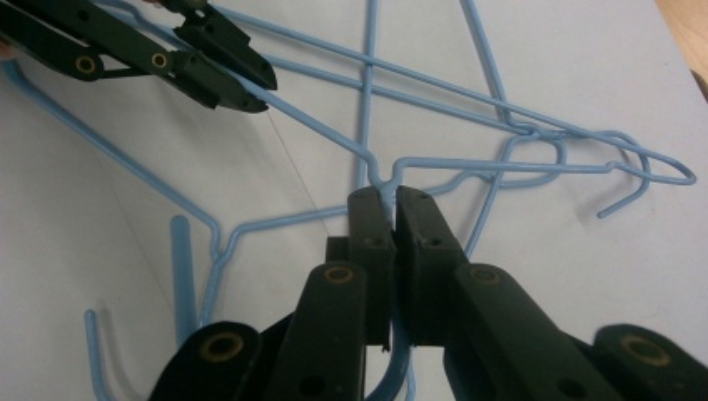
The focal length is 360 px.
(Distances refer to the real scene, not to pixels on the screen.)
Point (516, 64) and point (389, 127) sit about 4.0 inches from each other.
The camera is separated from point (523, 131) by 9.4 inches.
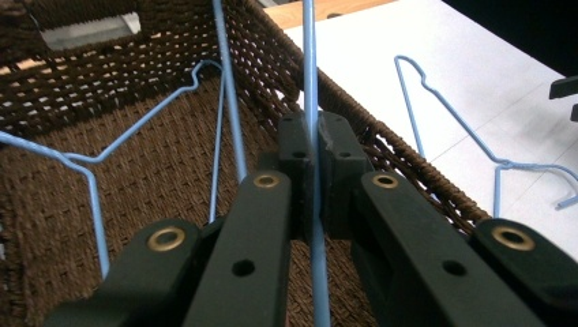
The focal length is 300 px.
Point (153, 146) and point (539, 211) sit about 17.0 inches from each other.
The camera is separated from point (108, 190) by 10.4 inches.
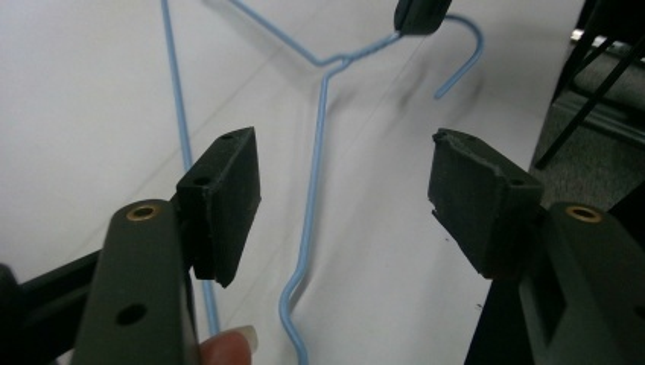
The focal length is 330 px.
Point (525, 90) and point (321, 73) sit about 6.2 inches from each other.
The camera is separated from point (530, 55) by 10.7 inches.
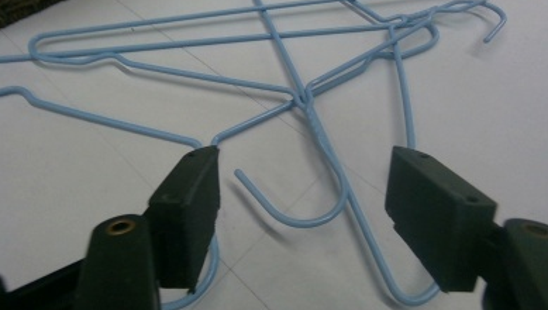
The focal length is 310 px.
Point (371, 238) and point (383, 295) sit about 1.1 inches from each other.
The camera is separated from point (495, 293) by 2.5 inches.
